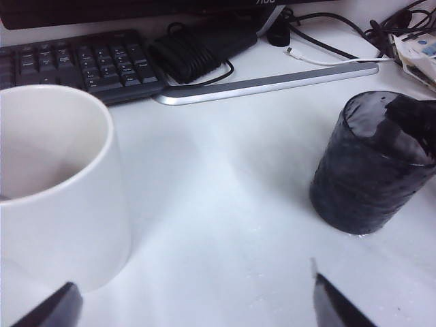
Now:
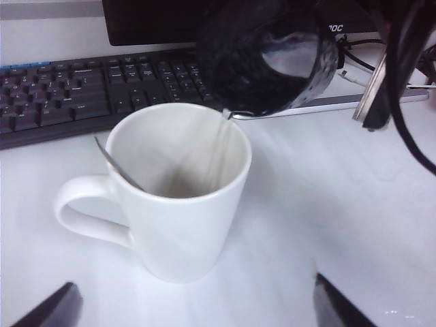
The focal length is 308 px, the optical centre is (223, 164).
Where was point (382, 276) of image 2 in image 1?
[310, 265]
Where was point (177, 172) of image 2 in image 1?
[62, 166]
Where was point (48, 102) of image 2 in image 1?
out of view
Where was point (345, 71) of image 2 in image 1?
[290, 48]
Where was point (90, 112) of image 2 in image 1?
out of view
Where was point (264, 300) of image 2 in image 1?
[174, 302]
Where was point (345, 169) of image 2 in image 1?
[280, 152]
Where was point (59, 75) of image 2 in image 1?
out of view
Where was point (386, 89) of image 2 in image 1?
moved
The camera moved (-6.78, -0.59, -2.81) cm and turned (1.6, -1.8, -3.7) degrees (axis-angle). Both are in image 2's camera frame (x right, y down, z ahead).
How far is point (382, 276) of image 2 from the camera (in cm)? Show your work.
Match in image 1: (310, 265)
Lens distortion: small
With the camera's turn undone = (310, 265) rotated by (-1.6, 1.8, 3.7) degrees = (314, 281)
Shift in x = 314 - 382 = -68 px
Pixels from centre = 314 - 223 = 91 px
Depth = (focal length * move right - pixels from centre * move ahead) / shift = (308 * (-6.78) - 91 * (-2.81)) / (-68) = (-2088.24 - (-255.71)) / (-68) = -1832.53 / (-68) = 26.9 cm
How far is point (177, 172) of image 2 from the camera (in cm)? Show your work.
Match in image 1: (62, 166)
Lens distortion: small
With the camera's turn undone = (62, 166) rotated by (-1.6, 1.8, 3.7) degrees = (74, 165)
Shift in x = 74 - 177 = -103 px
Pixels from centre = 74 - 223 = -149 px
Depth = (focal length * move right - pixels from centre * move ahead) / shift = (308 * (-6.78) - (-149) * (-2.81)) / (-103) = (-2088.24 - 418.69) / (-103) = -2506.93 / (-103) = 24.3 cm
